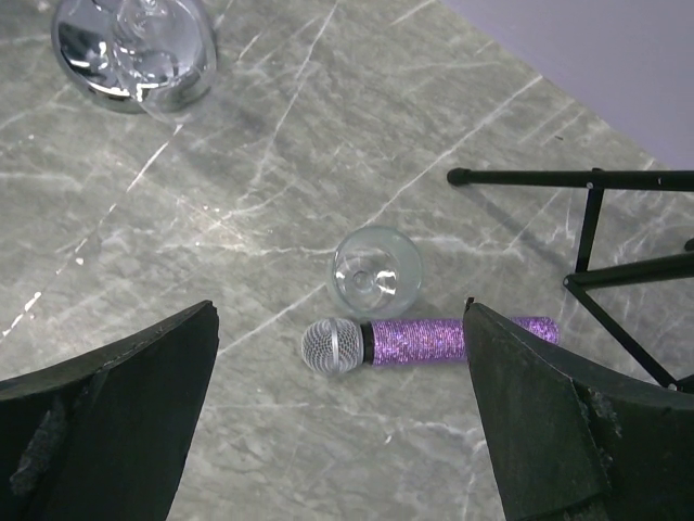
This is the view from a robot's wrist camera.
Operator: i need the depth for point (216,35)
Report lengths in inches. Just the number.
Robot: 17.2
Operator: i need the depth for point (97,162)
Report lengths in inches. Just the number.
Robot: 15.8
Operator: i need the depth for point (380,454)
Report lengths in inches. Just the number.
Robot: 15.7
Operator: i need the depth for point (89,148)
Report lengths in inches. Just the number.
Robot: 15.9
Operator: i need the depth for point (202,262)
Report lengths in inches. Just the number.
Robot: 15.8
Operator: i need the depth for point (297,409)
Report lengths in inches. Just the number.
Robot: 15.5
